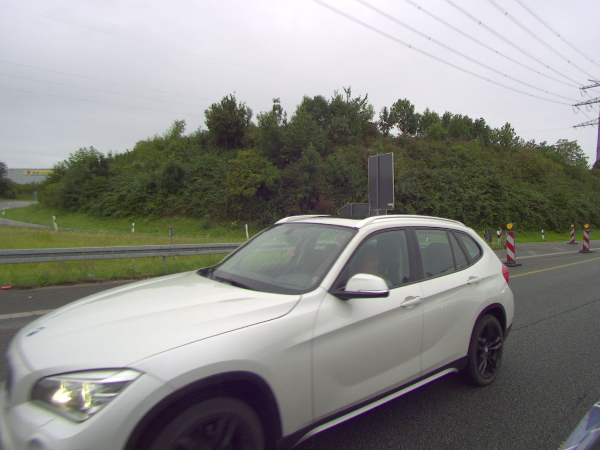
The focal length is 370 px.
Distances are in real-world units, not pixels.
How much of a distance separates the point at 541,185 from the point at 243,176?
4028 centimetres

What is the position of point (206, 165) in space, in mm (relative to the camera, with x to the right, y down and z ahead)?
(-10098, -6152, 40146)

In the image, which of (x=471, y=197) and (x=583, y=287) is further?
(x=471, y=197)

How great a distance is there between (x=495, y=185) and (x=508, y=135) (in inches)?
1257

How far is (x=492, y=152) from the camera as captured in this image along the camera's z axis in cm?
5636

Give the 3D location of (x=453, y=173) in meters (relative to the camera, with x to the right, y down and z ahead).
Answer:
(16.26, -5.21, 38.96)

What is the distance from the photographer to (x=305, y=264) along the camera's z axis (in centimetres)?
402

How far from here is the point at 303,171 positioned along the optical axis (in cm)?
3482

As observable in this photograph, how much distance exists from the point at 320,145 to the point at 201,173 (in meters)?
12.9

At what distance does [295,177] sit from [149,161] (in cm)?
1874

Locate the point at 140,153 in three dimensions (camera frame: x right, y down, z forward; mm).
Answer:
(-21172, -9021, 49545)

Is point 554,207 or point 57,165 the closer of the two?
point 554,207

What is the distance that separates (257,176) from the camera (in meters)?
32.6

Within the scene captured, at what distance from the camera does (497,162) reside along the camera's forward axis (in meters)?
48.4

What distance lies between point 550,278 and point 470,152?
41806 mm

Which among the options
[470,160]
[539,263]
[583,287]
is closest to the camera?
[583,287]

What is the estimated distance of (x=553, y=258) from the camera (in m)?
15.2

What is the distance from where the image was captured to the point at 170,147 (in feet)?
149

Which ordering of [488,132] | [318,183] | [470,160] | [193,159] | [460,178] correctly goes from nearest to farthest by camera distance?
[318,183] → [460,178] → [193,159] → [470,160] → [488,132]

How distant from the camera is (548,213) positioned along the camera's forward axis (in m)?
41.9

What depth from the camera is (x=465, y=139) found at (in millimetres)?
53355

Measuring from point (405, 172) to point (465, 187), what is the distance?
701cm
